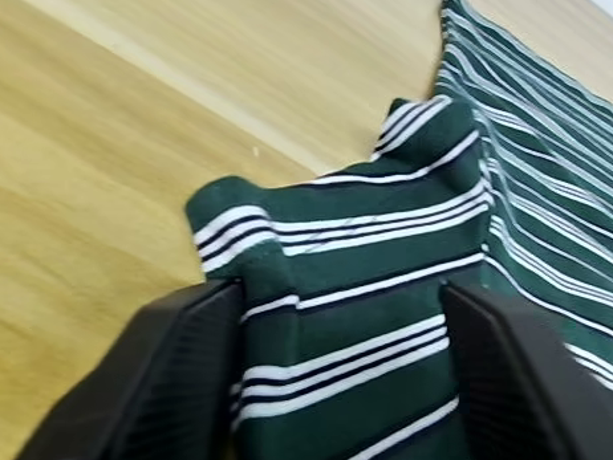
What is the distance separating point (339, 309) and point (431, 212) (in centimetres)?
5.9

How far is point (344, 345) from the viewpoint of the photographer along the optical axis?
9.9cm

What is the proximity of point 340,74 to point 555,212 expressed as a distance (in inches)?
4.93

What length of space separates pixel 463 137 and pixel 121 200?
12.9 cm

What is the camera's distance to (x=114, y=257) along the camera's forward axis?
0.318 ft

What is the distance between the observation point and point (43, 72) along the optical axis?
118 mm

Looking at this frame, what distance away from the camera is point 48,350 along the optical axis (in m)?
0.081

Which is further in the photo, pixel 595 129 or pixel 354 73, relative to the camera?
pixel 595 129

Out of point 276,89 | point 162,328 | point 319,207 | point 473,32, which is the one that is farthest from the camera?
point 473,32

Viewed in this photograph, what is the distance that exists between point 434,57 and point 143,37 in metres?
0.173

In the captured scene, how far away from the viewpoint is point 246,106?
147mm

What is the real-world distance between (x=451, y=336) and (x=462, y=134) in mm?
105

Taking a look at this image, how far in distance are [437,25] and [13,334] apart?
0.961 ft

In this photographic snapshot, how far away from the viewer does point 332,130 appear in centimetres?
16.2

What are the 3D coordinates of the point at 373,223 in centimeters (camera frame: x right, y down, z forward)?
(2.1, -0.2, 12.7)

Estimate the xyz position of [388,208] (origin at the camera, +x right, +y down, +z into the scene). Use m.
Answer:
(0.027, -0.007, 0.133)

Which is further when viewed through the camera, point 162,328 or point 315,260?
point 315,260

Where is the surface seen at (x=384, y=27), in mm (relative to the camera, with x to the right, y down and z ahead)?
(46, -119, 241)

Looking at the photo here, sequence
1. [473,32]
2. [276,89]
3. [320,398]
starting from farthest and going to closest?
[473,32] → [276,89] → [320,398]

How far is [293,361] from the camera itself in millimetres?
91

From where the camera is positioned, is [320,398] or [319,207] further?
[319,207]

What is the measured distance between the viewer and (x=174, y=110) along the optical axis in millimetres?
131

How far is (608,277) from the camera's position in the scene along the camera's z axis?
0.181 metres
